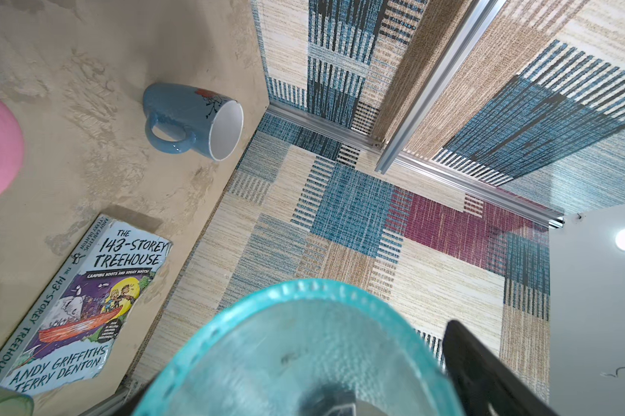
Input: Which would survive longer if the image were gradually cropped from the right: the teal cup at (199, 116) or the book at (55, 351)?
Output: the book
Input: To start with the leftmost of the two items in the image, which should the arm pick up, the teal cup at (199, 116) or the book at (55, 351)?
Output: the book
